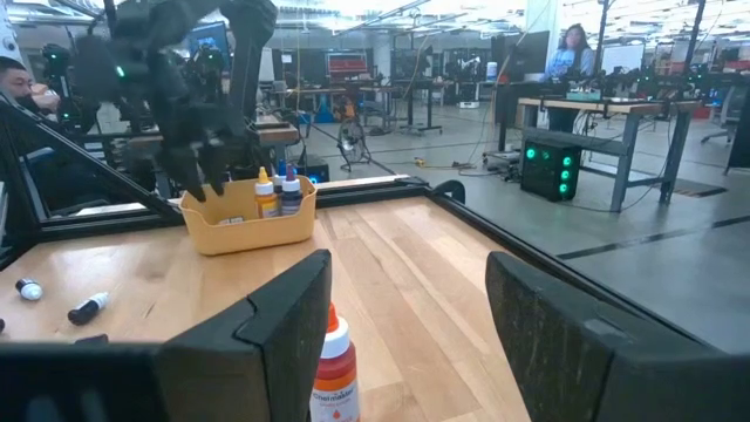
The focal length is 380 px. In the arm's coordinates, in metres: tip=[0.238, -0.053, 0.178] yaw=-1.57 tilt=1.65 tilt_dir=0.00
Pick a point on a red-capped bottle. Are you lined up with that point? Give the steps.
Red-capped bottle: pixel (334, 363)
Spot straight below the gripper: below the picture
Error right in the picture ≈ -0.041 m
Error up in the picture ≈ 0.103 m
Picture right, in the arm's axes = (cos(yaw), sin(yaw)) = (cos(-1.57), sin(-1.57)) = (0.001, -1.000)
Picture up, in the arm's axes = (-sin(yaw), cos(yaw)) = (1.000, 0.001)
Move = error right × picture right + error up × picture up = -0.041 × (0.001, -1.000) + 0.103 × (1.000, 0.001) = (0.103, 0.041) m
New position = tip + move = (0.238, -0.053) + (0.103, 0.041) = (0.341, -0.012) m
Distance to move = √(0.103² + 0.041²) = 0.111 m
Lined up (within 0.02 m)? 0.111 ≥ 0.02, so no
